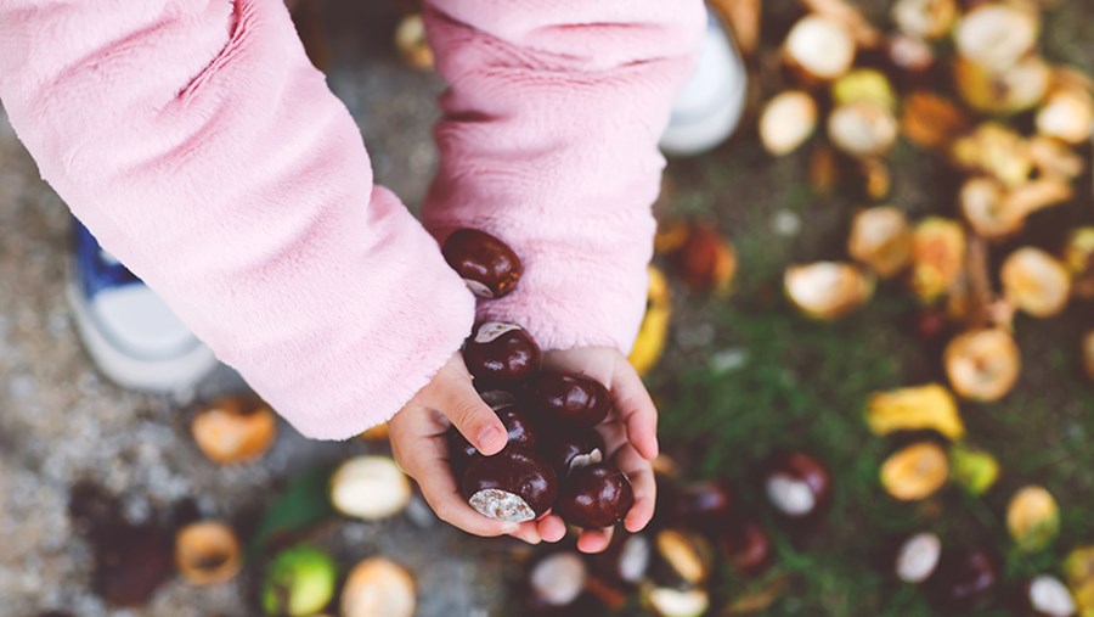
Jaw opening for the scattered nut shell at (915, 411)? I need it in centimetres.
2.0 centimetres
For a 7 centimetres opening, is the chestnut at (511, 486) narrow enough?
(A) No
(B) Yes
B
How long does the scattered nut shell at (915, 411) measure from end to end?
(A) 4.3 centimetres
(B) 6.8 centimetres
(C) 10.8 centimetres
A
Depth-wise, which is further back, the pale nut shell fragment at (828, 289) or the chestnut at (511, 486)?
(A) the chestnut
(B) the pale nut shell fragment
B
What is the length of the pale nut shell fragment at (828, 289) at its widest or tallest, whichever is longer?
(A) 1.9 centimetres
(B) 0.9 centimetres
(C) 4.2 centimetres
C
